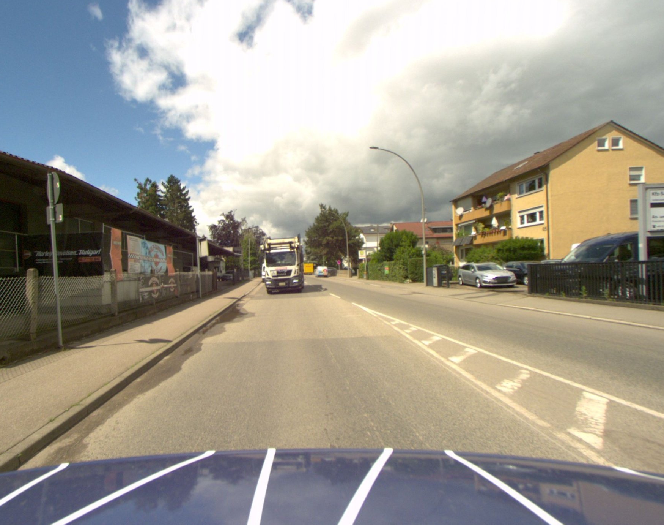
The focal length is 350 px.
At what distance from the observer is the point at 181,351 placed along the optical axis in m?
6.90

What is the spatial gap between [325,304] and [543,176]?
2608 centimetres

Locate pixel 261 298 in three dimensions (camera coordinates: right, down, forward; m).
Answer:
(-4.45, 2.19, 20.39)

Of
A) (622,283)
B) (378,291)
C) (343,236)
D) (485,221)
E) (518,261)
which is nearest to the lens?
(622,283)

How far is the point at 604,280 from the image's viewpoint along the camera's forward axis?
42.6ft

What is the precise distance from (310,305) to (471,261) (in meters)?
27.3

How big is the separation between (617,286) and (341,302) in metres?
9.31

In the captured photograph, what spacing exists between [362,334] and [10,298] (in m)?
12.4

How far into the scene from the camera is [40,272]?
9214mm

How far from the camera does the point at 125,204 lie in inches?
485

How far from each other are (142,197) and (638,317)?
70552 millimetres

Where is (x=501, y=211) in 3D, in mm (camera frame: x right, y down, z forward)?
(15790, -4839, 37279)

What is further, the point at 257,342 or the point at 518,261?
the point at 518,261

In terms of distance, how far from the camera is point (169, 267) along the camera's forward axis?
1580cm

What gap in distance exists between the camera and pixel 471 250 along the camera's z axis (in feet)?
128

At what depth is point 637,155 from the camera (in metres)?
32.9

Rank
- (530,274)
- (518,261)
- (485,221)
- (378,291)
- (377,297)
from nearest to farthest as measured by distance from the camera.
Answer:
(530,274) < (377,297) < (378,291) < (518,261) < (485,221)

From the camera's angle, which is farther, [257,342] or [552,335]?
[552,335]

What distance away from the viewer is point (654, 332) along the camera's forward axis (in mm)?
9249

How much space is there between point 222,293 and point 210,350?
17.3 m

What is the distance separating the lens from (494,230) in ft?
125

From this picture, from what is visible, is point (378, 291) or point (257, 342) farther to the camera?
point (378, 291)

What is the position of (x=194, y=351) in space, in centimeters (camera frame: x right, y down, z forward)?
(-299, 191, 690)
